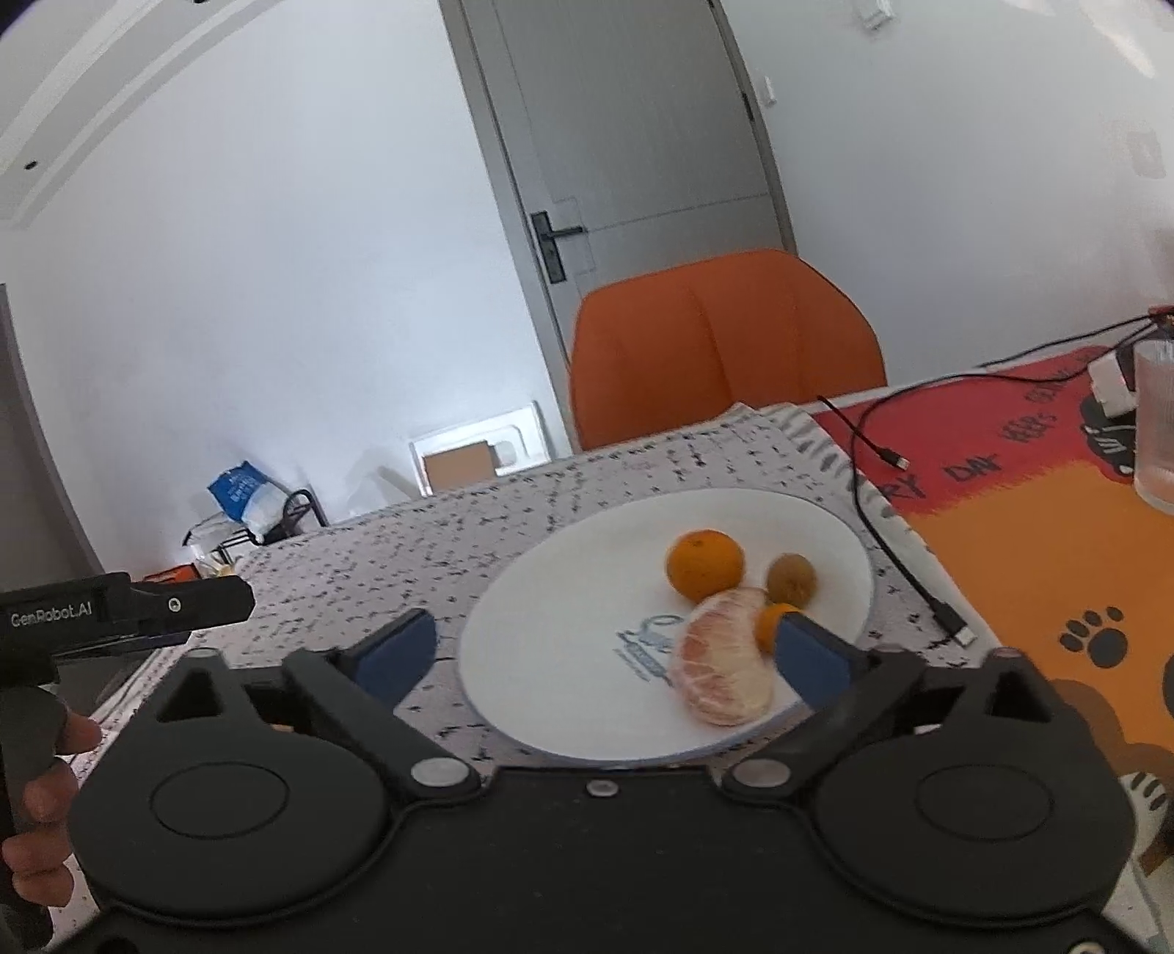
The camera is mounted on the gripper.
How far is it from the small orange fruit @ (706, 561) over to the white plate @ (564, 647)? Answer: ~90 millimetres
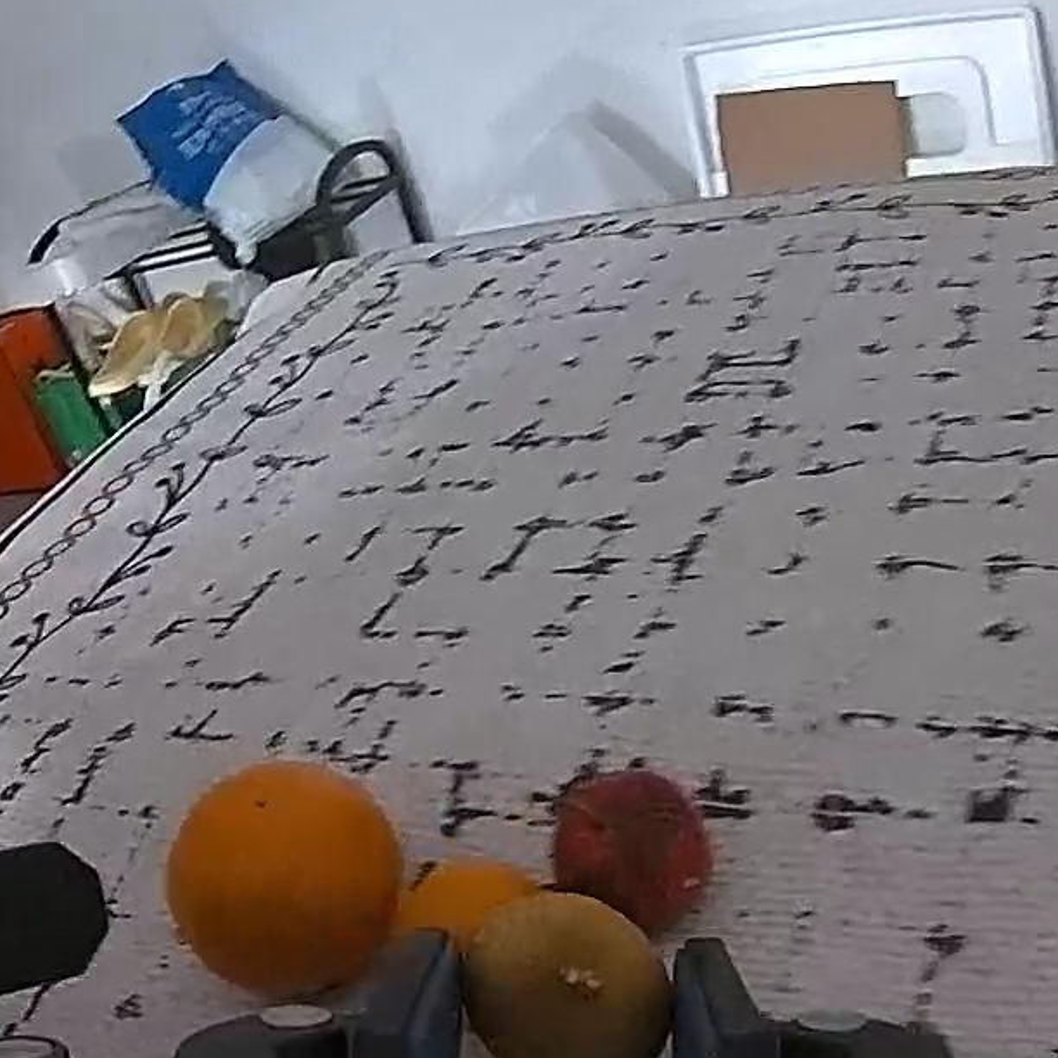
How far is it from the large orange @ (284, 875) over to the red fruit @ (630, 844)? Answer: ~54 millimetres
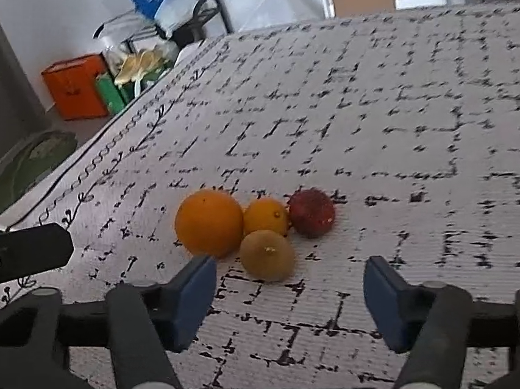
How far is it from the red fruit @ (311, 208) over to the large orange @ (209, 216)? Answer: ~54 millimetres
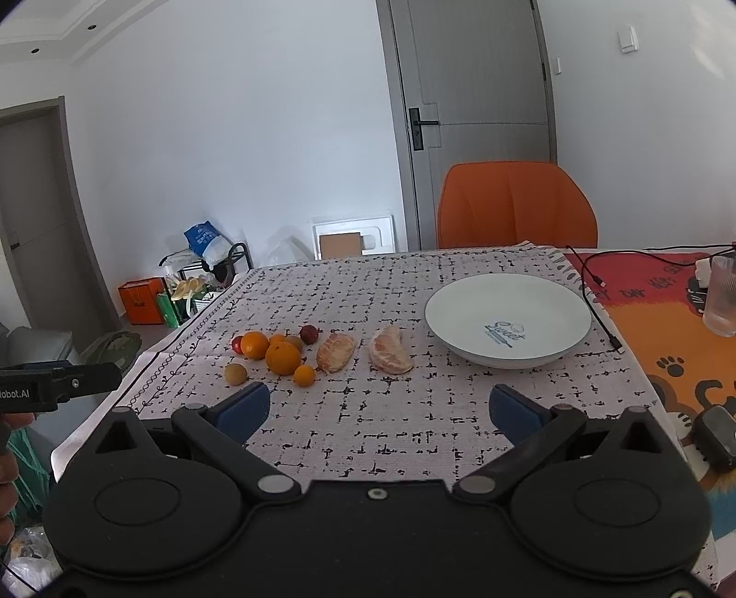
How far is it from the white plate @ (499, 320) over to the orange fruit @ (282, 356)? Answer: ~279 millimetres
